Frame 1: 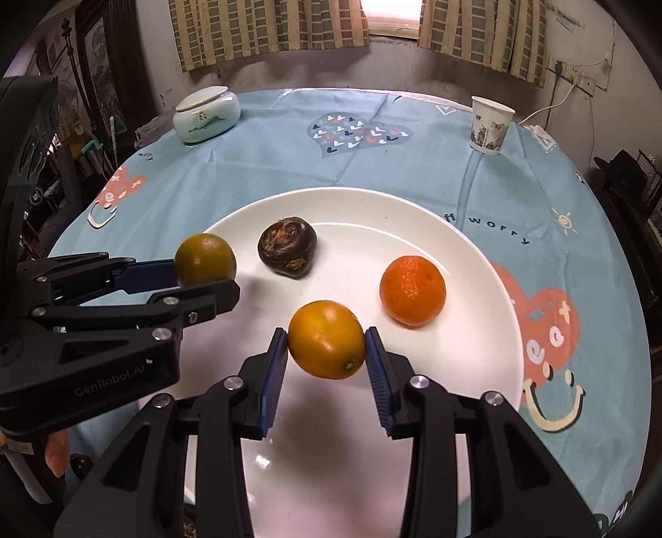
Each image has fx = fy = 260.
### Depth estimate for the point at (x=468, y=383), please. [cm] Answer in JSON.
{"result_cm": 13.3}

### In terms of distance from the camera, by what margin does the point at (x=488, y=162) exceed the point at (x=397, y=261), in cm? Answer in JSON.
{"result_cm": 13.0}

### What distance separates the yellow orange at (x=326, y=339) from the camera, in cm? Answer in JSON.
{"result_cm": 10.5}

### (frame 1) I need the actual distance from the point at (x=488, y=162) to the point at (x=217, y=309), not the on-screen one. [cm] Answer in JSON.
{"result_cm": 37.4}

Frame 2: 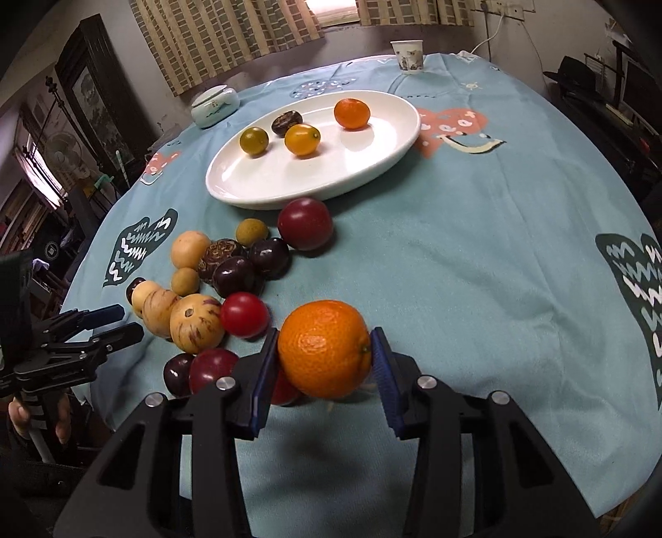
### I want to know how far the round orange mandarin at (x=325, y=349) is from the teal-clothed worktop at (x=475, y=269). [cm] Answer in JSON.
{"result_cm": 11.1}

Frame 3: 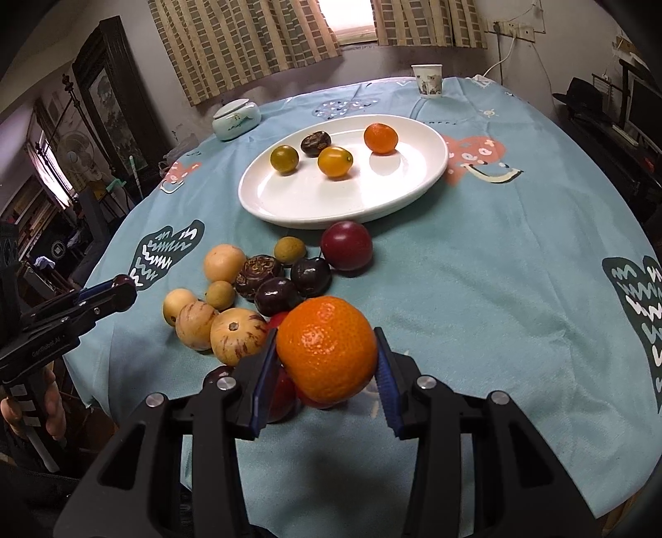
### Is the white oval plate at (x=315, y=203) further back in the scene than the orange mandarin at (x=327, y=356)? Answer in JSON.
{"result": true}

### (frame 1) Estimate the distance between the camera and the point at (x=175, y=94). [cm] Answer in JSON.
{"result_cm": 99.5}

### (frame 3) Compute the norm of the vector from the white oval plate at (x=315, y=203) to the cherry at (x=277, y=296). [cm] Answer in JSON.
{"result_cm": 13.4}

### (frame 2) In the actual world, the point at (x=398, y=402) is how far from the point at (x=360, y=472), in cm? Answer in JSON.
{"result_cm": 6.8}

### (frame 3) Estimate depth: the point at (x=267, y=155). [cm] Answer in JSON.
{"result_cm": 34.2}

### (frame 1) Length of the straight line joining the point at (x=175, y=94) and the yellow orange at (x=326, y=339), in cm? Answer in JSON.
{"result_cm": 161.9}

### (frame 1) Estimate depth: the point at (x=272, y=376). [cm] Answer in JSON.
{"result_cm": 8.4}

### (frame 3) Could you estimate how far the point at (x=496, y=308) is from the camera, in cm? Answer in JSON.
{"result_cm": 14.8}

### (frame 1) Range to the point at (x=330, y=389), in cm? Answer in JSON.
{"result_cm": 14.5}

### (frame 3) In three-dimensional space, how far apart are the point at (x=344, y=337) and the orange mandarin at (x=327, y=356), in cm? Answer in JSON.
{"result_cm": 1.0}

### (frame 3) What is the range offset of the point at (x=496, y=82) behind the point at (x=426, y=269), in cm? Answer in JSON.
{"result_cm": 25.3}

